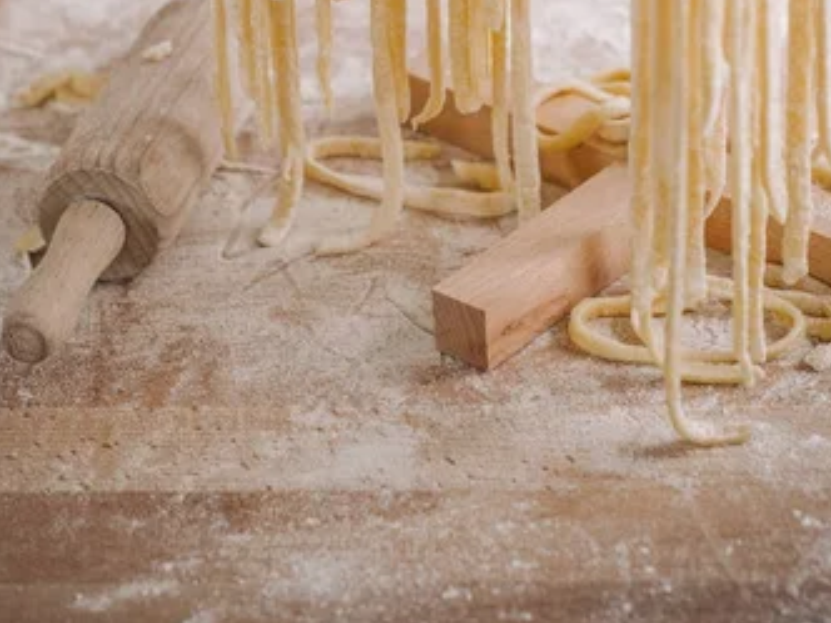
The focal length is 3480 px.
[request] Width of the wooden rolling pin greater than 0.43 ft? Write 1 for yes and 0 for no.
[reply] 0
